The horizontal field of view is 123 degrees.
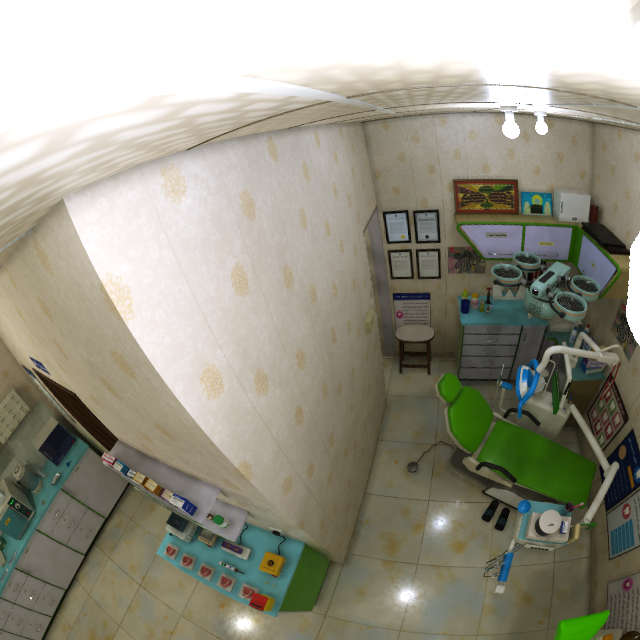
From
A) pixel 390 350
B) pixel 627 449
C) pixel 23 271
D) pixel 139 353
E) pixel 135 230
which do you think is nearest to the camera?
pixel 135 230

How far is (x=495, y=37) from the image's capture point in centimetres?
11.3

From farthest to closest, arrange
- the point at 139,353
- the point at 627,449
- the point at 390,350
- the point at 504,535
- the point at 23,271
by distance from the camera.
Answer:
the point at 390,350
the point at 504,535
the point at 627,449
the point at 23,271
the point at 139,353

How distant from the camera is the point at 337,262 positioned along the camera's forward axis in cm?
156.3

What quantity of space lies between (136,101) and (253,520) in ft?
5.993

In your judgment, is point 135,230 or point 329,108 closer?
point 135,230

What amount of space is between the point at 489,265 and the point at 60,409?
4.646m

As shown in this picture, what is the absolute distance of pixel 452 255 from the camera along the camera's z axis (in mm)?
2710

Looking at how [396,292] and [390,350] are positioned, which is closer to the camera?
[396,292]

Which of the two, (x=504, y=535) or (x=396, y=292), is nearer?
(x=504, y=535)

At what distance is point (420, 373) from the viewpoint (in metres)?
3.417

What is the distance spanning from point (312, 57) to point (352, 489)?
231.4cm

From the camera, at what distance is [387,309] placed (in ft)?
10.972

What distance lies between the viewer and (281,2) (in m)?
0.069

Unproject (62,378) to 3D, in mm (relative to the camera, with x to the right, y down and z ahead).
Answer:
(-1281, 291, 1075)

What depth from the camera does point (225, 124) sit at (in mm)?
403

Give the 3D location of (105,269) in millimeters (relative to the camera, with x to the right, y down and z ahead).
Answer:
(-370, -87, 418)

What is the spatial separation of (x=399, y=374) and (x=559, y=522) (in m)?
2.579

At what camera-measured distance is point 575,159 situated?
1678 millimetres

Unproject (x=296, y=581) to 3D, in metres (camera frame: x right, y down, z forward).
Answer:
(-0.141, 1.572, 1.305)

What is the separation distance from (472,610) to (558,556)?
840mm

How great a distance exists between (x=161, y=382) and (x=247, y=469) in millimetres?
419

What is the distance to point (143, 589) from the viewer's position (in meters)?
1.712
